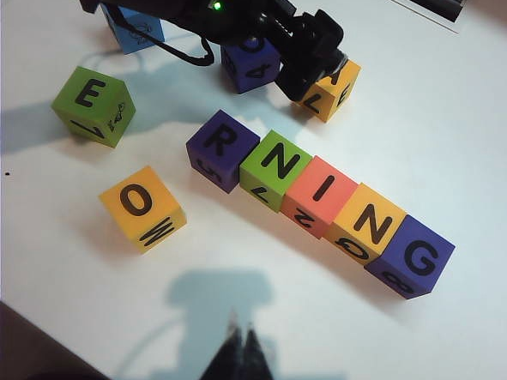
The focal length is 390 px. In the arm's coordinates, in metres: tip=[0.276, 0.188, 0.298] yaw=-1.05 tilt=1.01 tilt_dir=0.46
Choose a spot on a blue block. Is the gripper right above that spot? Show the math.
Blue block: pixel (138, 27)
Where the gripper would land: (238, 366)
Gap right in the picture ≈ -0.133 m
Gap up in the picture ≈ 0.332 m
Picture right, in the arm's axes = (cos(yaw), sin(yaw)) = (cos(-1.05), sin(-1.05)) = (0.498, -0.867)
Picture up, in the arm's axes = (-sin(yaw), cos(yaw)) = (0.867, 0.498)
Move = gap right · picture right + gap up · picture up = -0.133 · (0.498, -0.867) + 0.332 · (0.867, 0.498) = (0.222, 0.281) m
Goal = tip + move = (0.276, 0.188) + (0.222, 0.281) = (0.498, 0.469) m
Distance to move = √(0.222² + 0.281²) = 0.358 m
Lined up (within 0.02 m)? 0.358 ≥ 0.02, so no
